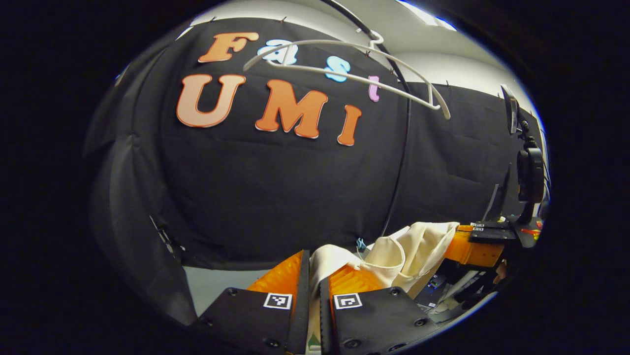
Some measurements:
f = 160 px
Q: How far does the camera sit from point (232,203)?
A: Roughly 29 in.
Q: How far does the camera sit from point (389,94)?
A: Roughly 41 in.
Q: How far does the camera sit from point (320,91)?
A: Roughly 30 in.
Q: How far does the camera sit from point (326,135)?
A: Roughly 34 in.
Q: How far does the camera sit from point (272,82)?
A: Roughly 25 in.
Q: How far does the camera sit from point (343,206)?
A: Roughly 42 in.
